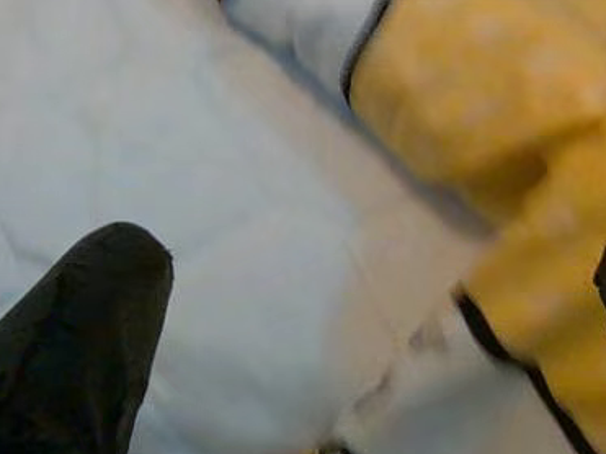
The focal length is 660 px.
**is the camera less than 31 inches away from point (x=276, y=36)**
yes

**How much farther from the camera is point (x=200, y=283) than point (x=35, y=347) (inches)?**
8.3

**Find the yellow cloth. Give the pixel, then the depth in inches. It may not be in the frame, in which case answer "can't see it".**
(x=534, y=263), 7.6 inches

